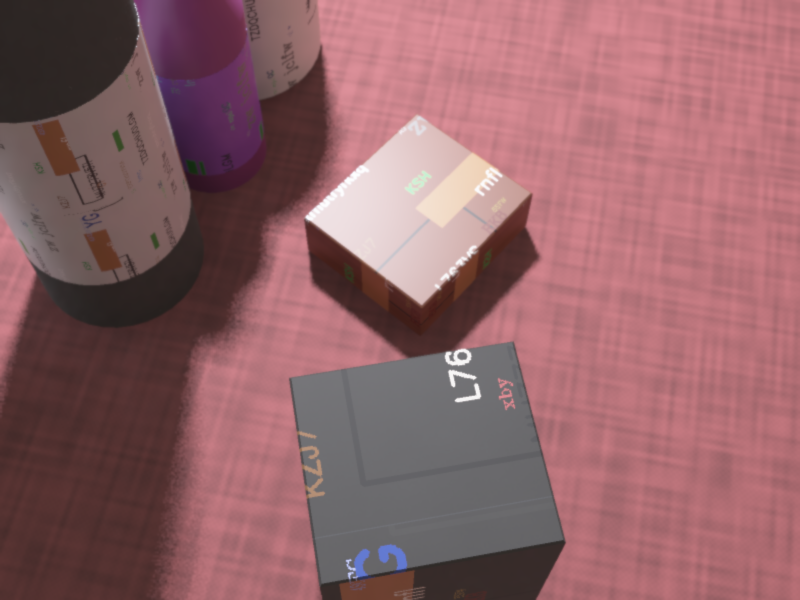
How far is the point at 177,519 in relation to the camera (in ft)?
1.462

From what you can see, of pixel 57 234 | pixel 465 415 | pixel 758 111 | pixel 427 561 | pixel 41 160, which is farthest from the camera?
pixel 758 111

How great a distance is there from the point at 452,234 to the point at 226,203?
116 mm

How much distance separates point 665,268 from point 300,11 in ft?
0.694

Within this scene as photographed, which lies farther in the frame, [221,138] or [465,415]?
[221,138]

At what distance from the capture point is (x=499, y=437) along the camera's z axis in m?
0.328

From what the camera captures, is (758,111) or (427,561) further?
(758,111)

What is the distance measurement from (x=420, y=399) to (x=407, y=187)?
17.7 centimetres

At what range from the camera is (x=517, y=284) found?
0.500m

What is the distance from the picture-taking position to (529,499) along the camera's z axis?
319mm

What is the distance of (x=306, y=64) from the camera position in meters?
0.545

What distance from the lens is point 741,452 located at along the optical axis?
462 mm

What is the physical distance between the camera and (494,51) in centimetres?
56.7

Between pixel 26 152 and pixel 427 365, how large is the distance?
0.517 feet

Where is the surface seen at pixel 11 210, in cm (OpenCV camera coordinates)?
(-14.9, -3.4, 41.1)

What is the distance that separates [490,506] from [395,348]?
0.173 meters

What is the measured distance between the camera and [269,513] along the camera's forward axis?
1.467ft

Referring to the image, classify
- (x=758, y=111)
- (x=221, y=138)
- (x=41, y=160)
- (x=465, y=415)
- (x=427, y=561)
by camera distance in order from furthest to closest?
(x=758, y=111), (x=221, y=138), (x=41, y=160), (x=465, y=415), (x=427, y=561)

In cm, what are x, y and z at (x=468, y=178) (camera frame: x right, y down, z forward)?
(3.1, -5.6, 49.3)

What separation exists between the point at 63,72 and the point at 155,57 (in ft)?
0.328

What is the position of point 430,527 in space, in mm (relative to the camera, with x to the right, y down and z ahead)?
(9, 67, 315)

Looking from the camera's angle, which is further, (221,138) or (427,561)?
(221,138)

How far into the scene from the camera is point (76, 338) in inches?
19.08
